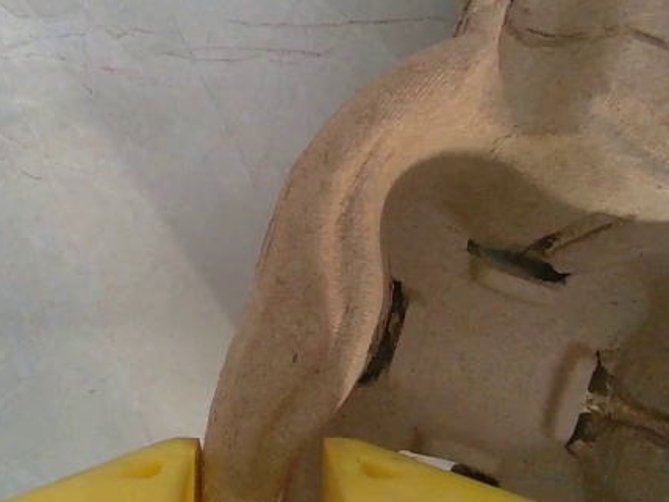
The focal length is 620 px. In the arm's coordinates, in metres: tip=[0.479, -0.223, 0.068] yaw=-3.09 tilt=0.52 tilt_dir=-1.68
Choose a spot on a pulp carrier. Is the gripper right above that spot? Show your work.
Pulp carrier: pixel (518, 252)
Spot straight below the gripper: (263, 472)
Gap right in the image ≈ 0.057 m
Gap up in the image ≈ 0.034 m
Image right, in the arm's axes = (cos(yaw), sin(yaw)) = (cos(-3.09), sin(-3.09)) = (-0.999, -0.052)
Image up, in the arm's axes = (-sin(yaw), cos(yaw)) = (0.052, -0.999)
Move = gap right * image right + gap up * image up = 0.057 * (-0.999, -0.052) + 0.034 * (0.052, -0.999) = (-0.055, -0.037) m
Target = tip + move = (0.479, -0.223) + (-0.055, -0.037) = (0.424, -0.260) m
Distance to move = sqrt((-0.055)^2 + (-0.037)^2) = 0.066 m
Lined up (within 0.02 m)? 0.066 >= 0.02, so no
